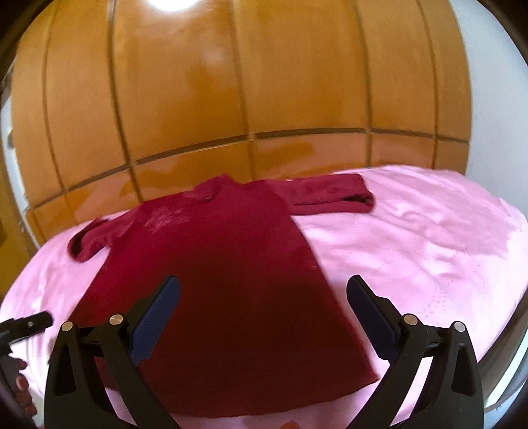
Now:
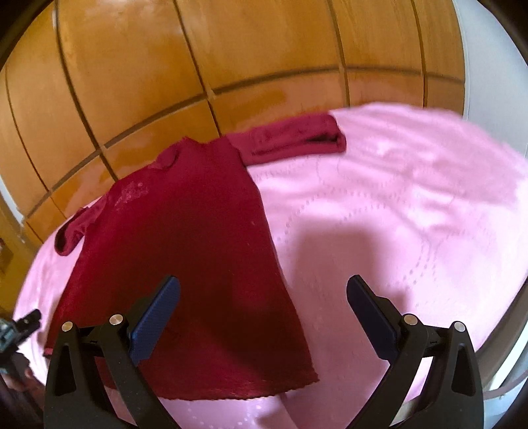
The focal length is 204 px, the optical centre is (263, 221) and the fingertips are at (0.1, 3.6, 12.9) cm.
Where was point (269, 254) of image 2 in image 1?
[319, 294]
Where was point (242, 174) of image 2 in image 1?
[288, 221]
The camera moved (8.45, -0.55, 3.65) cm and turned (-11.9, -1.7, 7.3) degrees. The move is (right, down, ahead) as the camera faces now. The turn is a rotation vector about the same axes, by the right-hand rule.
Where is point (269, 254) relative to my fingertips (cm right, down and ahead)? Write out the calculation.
Match in image 1: (319, 294)
Lens distortion: too large to triangulate
Depth ≈ 19.1 cm
Right of the camera = (x - centre x) × depth / focal length = (269 - 263) × 19.1 / 204 = 0.6 cm
Down from the camera = (y - centre y) × depth / focal length = (254 - 221) × 19.1 / 204 = 3.1 cm
From the fingertips = (right, down, depth) - fingertips = (0.6, 3.1, 19.1) - (0.1, 3.6, 12.9) = (0.5, -0.5, 6.2) cm
Is that point where the fingertips would close? no
